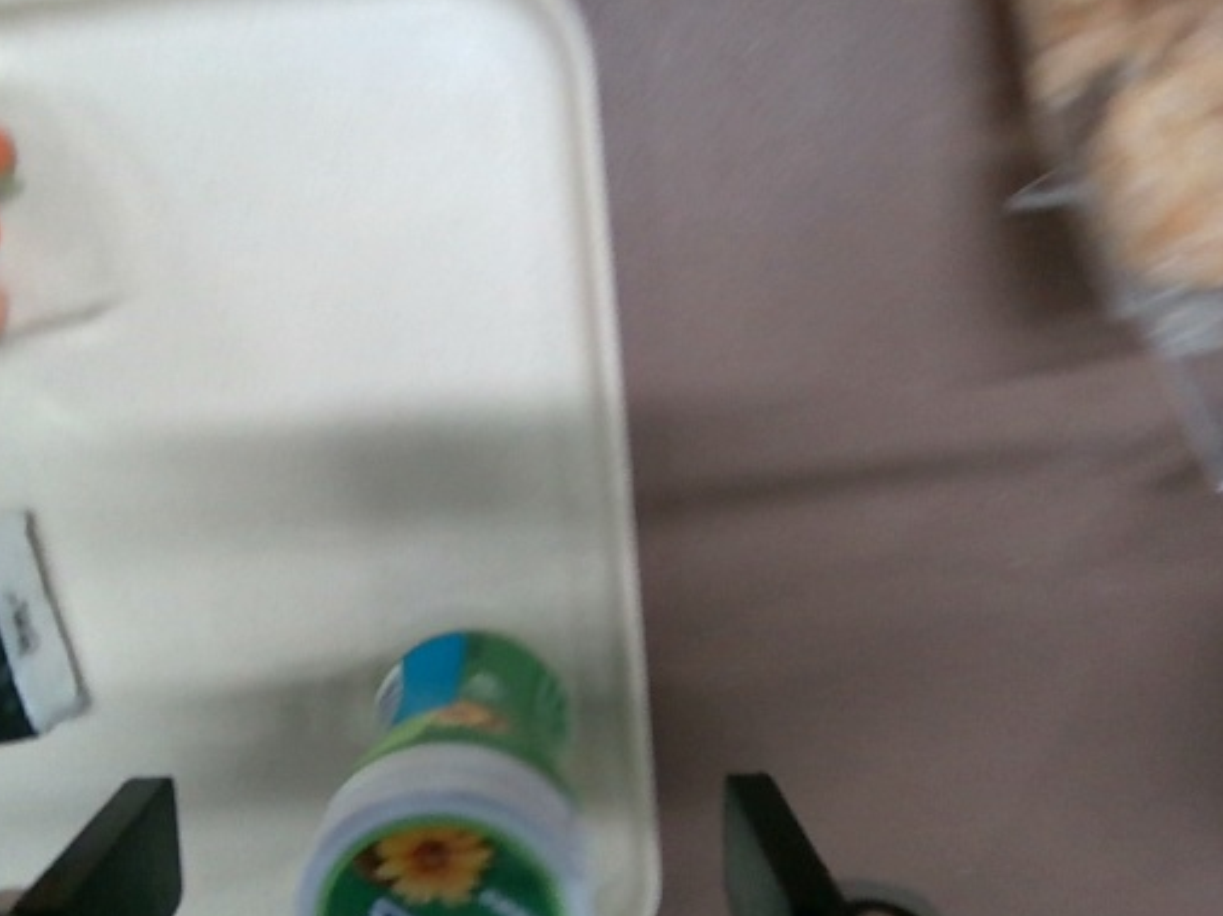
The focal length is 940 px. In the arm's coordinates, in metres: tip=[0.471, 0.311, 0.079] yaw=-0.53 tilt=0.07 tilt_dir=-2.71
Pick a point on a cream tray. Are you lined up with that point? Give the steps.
Cream tray: at (342, 247)
Spot straight below the gripper: (496, 607)
Offset right in the image ~ -0.035 m
Offset up in the image ~ 0.092 m
Image right, in the arm's axes = (cos(yaw), sin(yaw)) = (cos(-0.53), sin(-0.53)) = (0.863, -0.506)
Image up, in the arm's axes = (-sin(yaw), cos(yaw)) = (0.506, 0.863)
Move = offset right * image right + offset up * image up = -0.035 * (0.863, -0.506) + 0.092 * (0.506, 0.863) = (0.016, 0.097) m
Target = tip + move = (0.471, 0.311) + (0.016, 0.097) = (0.487, 0.408) m
Length of the move = sqrt(0.016**2 + 0.097**2) = 0.098 m
Lined up (within 0.02 m)? 0.098 >= 0.02, so no
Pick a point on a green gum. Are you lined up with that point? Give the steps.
Green gum: at (443, 866)
Spot straight below the gripper: (496, 607)
Offset right in the image ~ -0.004 m
Offset up in the image ~ -0.020 m
Image right, in the arm's axes = (cos(yaw), sin(yaw)) = (cos(-0.53), sin(-0.53)) = (0.863, -0.506)
Image up, in the arm's axes = (-sin(yaw), cos(yaw)) = (0.506, 0.863)
Move = offset right * image right + offset up * image up = -0.004 * (0.863, -0.506) + (-0.020) * (0.506, 0.863) = (-0.014, -0.015) m
Target = tip + move = (0.471, 0.311) + (-0.014, -0.015) = (0.457, 0.296) m
Length of the move = sqrt((-0.014)**2 + (-0.015)**2) = 0.021 m
Lined up (within 0.02 m)? 0.021 >= 0.02, so no
